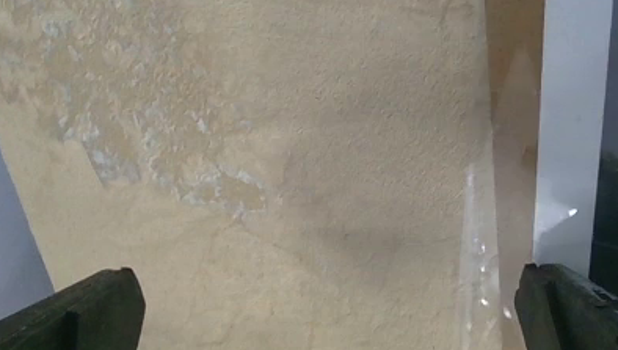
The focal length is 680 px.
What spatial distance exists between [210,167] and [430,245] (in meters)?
0.070

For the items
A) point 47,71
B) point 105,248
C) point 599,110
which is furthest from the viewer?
point 105,248

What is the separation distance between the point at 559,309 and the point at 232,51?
0.104m

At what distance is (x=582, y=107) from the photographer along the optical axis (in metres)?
0.132

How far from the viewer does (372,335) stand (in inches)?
7.46

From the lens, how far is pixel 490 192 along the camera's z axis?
15.2 cm

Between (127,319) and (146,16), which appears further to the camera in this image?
(146,16)

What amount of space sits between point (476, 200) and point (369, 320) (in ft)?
0.173

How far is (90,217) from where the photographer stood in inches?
9.55

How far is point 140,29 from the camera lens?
0.637 ft

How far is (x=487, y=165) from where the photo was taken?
5.90 inches

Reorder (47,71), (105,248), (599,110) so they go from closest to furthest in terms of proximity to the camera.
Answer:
(599,110) < (47,71) < (105,248)

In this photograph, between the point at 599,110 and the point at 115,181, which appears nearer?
the point at 599,110

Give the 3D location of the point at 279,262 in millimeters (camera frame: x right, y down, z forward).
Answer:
(-8, 26, 199)

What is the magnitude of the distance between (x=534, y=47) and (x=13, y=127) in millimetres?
188

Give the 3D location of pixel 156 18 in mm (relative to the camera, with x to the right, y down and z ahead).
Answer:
(-41, -43, 189)

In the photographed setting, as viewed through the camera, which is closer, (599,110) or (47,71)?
(599,110)

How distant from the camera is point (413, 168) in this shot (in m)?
0.161

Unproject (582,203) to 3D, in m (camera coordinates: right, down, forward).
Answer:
(0.059, 0.006, 0.140)

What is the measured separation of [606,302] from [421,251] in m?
0.062

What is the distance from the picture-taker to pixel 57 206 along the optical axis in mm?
251

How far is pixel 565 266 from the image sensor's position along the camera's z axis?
0.484ft
